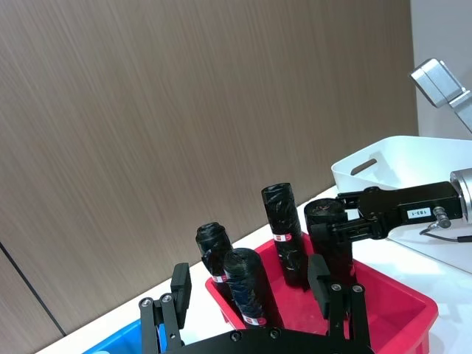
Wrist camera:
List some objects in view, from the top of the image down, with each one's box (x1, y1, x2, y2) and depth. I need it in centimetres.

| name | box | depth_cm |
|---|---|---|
| white plastic bin | [332, 136, 472, 273] | 62.6 |
| red plastic bin | [206, 235, 438, 354] | 33.3 |

